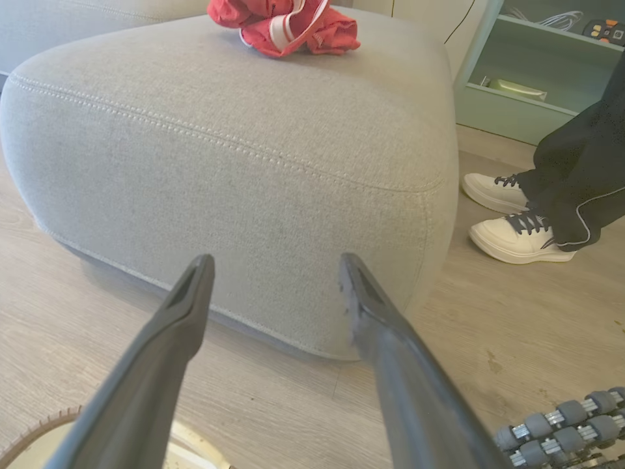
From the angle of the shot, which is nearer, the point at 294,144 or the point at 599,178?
the point at 294,144

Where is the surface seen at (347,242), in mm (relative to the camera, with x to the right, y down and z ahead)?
(31, 7, 288)

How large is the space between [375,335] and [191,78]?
337 millimetres

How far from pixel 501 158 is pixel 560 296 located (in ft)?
2.28

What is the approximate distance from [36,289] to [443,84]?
2.448 feet

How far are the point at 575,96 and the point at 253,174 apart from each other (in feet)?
5.43

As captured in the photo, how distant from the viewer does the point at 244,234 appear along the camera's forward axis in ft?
1.02

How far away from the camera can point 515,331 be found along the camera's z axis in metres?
0.64

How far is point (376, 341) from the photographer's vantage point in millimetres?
80

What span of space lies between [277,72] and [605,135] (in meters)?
0.67

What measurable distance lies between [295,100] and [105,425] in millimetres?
312

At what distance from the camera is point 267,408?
44.0 centimetres

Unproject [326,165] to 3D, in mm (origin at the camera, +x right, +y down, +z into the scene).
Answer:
(11, -60, 279)

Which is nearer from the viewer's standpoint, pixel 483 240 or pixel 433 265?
pixel 433 265

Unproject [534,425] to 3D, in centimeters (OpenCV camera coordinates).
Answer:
(21.6, 18.7, 32.4)

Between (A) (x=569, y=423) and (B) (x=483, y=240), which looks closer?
(A) (x=569, y=423)

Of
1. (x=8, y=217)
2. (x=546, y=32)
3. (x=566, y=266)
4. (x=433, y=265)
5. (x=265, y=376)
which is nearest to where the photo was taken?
(x=433, y=265)

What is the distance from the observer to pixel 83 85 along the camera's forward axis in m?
0.31

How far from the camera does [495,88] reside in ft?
4.63

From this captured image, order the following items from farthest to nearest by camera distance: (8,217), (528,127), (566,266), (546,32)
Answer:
(528,127), (546,32), (566,266), (8,217)

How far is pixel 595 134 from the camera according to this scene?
0.66 m

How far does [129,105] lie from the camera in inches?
11.79

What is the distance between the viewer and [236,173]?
0.940 ft
